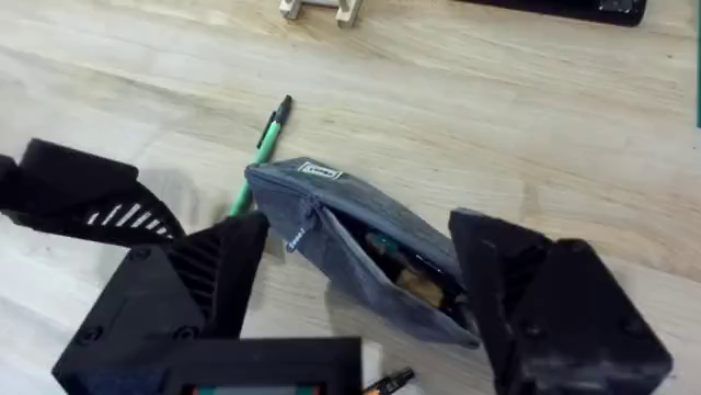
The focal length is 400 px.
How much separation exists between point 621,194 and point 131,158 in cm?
49.3

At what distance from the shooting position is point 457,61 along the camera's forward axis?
1.318 feet

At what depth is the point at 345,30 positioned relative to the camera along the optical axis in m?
0.437

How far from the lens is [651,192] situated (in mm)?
337

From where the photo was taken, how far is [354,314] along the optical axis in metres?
0.360

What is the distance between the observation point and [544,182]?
0.356 meters

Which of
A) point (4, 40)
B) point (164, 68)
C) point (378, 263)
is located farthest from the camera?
point (4, 40)

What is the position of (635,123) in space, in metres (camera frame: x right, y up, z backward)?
(0.248, 0.060, -0.353)

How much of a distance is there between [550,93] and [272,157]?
0.911 feet

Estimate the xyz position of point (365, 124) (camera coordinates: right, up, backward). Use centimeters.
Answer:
(1.0, 6.8, -40.4)

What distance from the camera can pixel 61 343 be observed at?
1.340ft

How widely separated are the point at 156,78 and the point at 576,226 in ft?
1.553

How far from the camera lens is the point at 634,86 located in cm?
36.1

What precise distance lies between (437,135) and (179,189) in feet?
0.905

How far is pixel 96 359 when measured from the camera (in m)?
0.102

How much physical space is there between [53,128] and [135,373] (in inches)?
20.08

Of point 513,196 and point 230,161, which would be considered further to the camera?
point 230,161

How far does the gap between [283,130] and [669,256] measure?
36.4 centimetres

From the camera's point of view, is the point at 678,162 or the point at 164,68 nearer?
the point at 678,162

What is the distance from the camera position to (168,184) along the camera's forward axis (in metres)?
0.432

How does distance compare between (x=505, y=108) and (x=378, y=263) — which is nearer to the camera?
(x=378, y=263)

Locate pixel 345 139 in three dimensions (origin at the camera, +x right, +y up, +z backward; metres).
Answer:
(-0.010, 0.052, -0.404)

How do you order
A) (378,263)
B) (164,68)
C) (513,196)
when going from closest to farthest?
(378,263), (513,196), (164,68)
